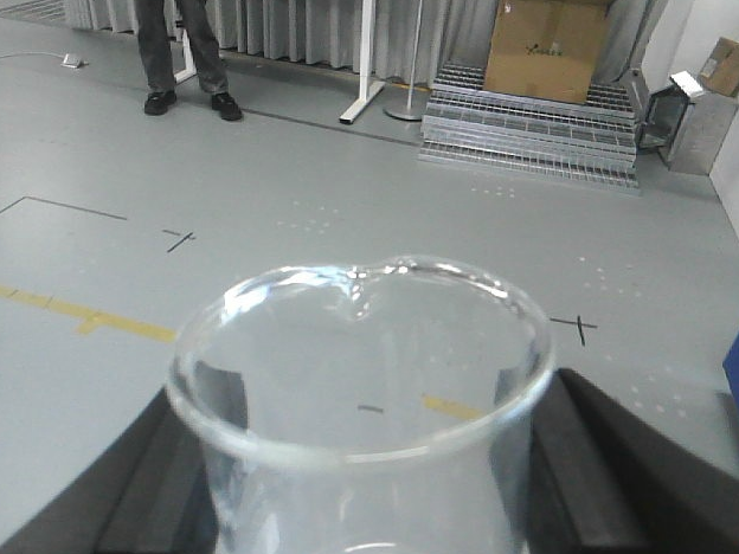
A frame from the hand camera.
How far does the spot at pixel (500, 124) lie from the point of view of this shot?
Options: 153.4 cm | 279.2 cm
279.2 cm
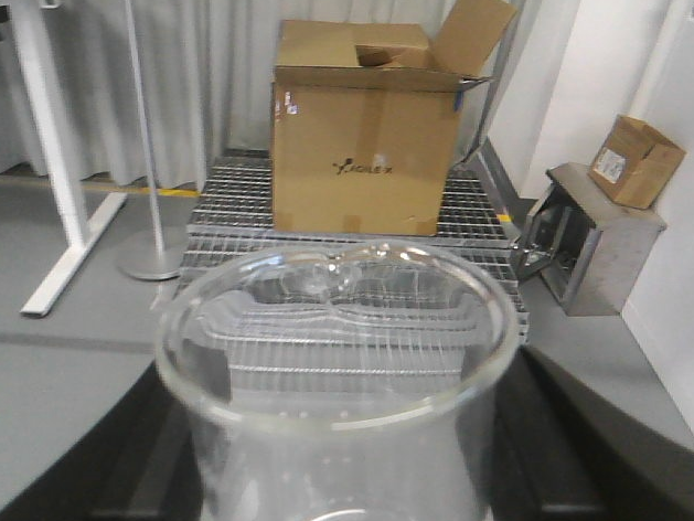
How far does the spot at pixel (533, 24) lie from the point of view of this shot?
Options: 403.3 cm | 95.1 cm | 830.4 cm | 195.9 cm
195.9 cm
